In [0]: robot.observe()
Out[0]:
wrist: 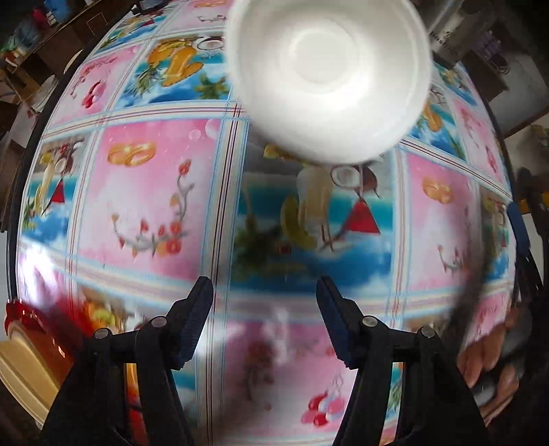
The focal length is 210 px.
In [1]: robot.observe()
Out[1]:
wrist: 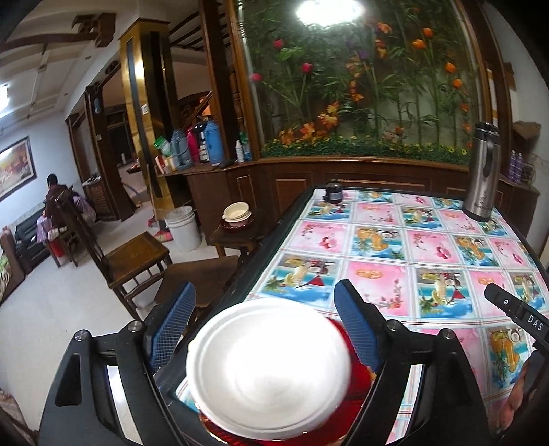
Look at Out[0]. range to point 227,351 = 132 millimeters
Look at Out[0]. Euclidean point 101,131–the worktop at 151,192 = 104 millimeters
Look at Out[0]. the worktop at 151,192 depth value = 145 millimeters
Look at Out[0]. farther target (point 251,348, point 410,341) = Point 251,348
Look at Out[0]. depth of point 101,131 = 151 millimeters
